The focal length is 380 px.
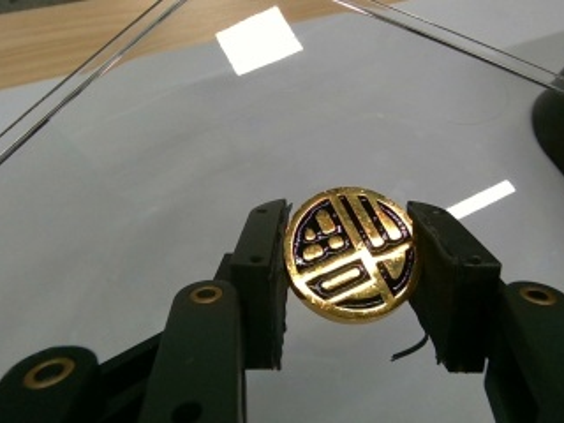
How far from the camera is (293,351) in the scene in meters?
0.161

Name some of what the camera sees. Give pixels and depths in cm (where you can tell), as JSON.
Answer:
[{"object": "clear lid", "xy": [159, 159]}, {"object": "round gold knob", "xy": [351, 254], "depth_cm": 9.0}]

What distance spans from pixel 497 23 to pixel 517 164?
128 millimetres

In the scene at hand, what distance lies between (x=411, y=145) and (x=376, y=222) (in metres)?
0.136

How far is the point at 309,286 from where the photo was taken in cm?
8.7

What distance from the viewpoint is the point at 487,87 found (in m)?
0.236

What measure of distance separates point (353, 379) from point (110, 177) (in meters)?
0.148

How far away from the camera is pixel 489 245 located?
18.6cm

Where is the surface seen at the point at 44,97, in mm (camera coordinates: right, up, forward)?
(-126, 61, 215)

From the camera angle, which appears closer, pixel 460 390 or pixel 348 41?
pixel 460 390

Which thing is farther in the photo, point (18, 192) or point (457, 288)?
point (18, 192)

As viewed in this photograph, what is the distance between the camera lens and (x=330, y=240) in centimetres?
9.2

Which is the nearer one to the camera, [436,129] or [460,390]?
[460,390]

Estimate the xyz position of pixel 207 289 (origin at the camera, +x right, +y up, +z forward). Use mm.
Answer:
(-14, -15, 74)

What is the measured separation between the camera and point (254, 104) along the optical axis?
220 millimetres

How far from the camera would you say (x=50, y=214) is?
18.5cm

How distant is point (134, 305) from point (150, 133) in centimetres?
9.1

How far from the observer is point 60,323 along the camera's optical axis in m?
0.164
